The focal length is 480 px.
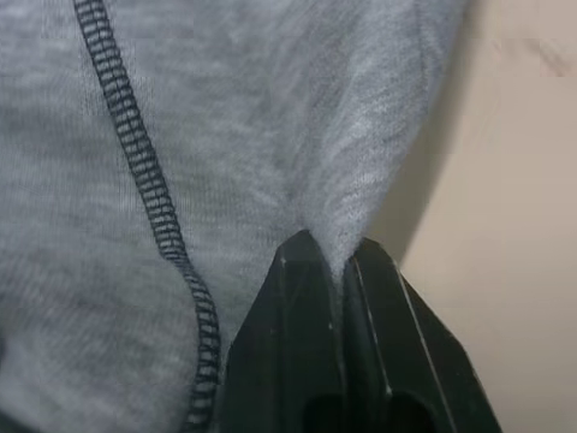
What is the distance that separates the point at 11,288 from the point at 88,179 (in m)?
0.03

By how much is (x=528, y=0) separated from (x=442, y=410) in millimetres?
99

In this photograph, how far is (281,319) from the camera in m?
0.07

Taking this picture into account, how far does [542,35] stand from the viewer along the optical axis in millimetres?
112

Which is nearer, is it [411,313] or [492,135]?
[411,313]

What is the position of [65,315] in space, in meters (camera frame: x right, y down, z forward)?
(-0.033, 0.015, 0.068)

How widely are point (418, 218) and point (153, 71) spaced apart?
6.4 centimetres

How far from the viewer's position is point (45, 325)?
0.218ft

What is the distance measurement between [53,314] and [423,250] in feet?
0.24

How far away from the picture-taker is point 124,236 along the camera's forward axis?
0.281ft

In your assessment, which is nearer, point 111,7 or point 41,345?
point 41,345

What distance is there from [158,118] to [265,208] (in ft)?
0.09

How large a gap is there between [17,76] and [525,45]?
0.11 m

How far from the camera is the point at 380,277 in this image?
0.244 feet

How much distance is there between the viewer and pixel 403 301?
0.234ft

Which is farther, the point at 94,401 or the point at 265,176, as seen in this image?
the point at 265,176

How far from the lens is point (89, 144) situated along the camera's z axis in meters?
0.09

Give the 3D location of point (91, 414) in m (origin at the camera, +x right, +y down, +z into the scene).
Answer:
(-0.027, 0.028, 0.065)

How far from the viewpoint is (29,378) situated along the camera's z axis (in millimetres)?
65

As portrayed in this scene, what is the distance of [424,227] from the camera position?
0.10m

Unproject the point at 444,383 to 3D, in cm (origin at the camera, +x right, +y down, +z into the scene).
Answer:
(2.0, 2.1, 6.1)
